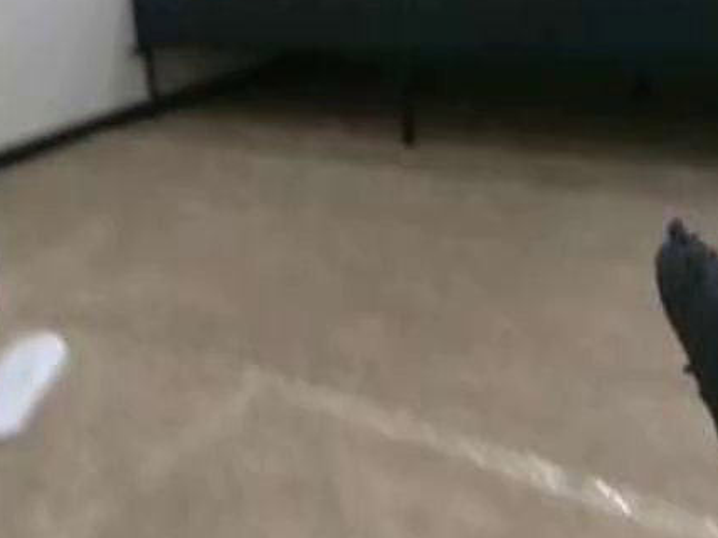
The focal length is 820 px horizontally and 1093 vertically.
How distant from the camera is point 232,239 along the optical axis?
1672 mm

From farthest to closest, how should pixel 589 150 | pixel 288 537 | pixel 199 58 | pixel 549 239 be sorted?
pixel 199 58, pixel 589 150, pixel 549 239, pixel 288 537

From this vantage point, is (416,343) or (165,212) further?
(165,212)

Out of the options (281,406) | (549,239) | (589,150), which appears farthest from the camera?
(589,150)

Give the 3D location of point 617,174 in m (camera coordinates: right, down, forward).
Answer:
(0.547, -0.153, 1.846)

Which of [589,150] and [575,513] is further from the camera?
[589,150]

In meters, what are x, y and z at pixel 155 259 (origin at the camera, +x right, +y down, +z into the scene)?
(-0.411, -0.014, 1.608)

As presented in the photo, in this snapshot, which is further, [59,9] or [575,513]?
[59,9]

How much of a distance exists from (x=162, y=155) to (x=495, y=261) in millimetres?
1159

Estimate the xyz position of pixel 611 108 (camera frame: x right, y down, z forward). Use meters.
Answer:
(0.670, -0.326, 2.317)

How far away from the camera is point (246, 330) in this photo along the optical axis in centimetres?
131.9

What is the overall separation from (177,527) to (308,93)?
2.08 m

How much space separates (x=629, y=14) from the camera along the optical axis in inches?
72.53

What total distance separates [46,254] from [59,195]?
41.1cm

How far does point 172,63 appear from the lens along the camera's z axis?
9.175 feet

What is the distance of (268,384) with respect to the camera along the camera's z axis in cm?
117.2

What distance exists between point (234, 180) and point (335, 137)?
16.16 inches

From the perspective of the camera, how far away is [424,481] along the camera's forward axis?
95.3 cm

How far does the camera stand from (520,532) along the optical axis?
87.4 cm

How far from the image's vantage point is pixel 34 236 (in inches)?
69.81

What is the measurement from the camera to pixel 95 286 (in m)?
1.51

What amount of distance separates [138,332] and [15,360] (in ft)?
0.65

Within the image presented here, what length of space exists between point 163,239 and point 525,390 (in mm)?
877
